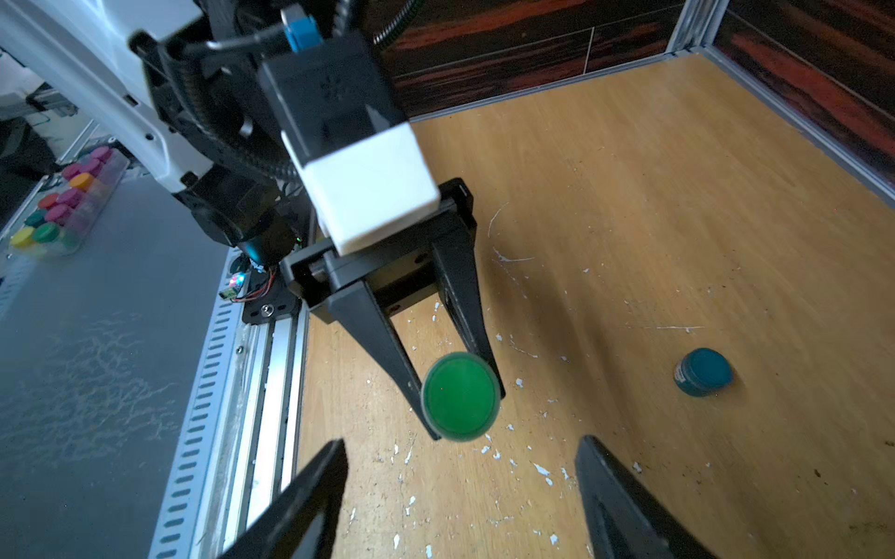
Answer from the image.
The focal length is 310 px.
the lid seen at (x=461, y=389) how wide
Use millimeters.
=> The breadth of the lid seen at (x=461, y=389) is about 31 mm.
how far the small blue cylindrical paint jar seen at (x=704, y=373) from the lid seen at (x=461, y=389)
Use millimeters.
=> As the crow flies, the small blue cylindrical paint jar seen at (x=704, y=373) to the lid seen at (x=461, y=389) is 258 mm.
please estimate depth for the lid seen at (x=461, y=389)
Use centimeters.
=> The distance from the camera to the lid seen at (x=461, y=389) is 12.6 cm.
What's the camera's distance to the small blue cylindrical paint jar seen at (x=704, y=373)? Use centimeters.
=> From the viewpoint of this photo, the small blue cylindrical paint jar seen at (x=704, y=373) is 26.9 cm away.
